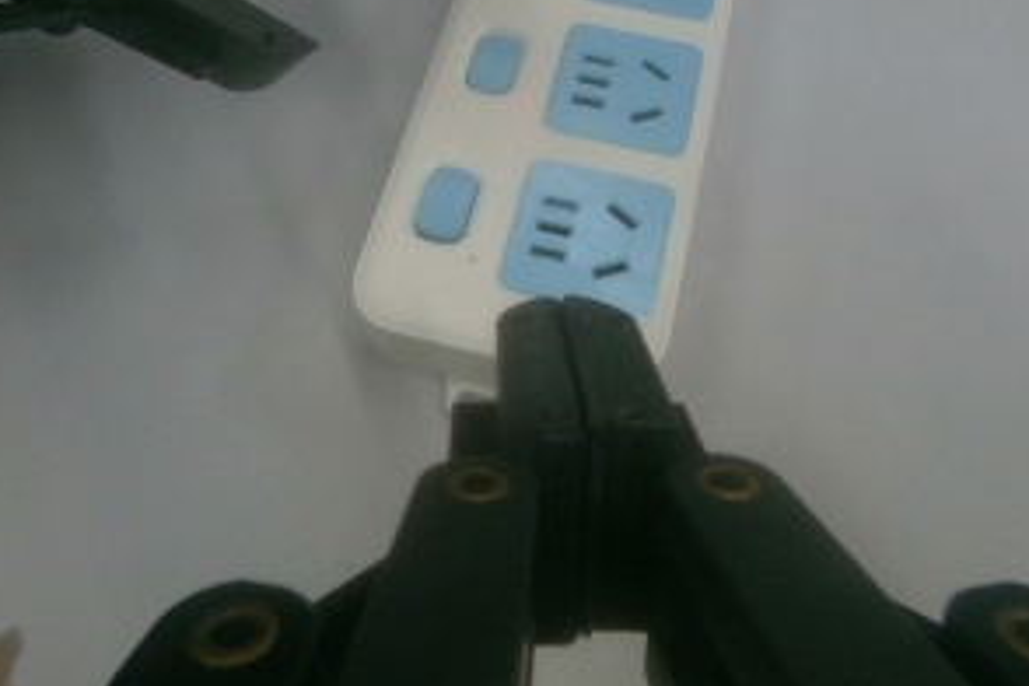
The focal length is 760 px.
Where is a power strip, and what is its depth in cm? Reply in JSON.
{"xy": [575, 99], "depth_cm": 18.4}
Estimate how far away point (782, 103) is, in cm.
21.7
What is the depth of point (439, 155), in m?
0.180
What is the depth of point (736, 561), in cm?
6.1
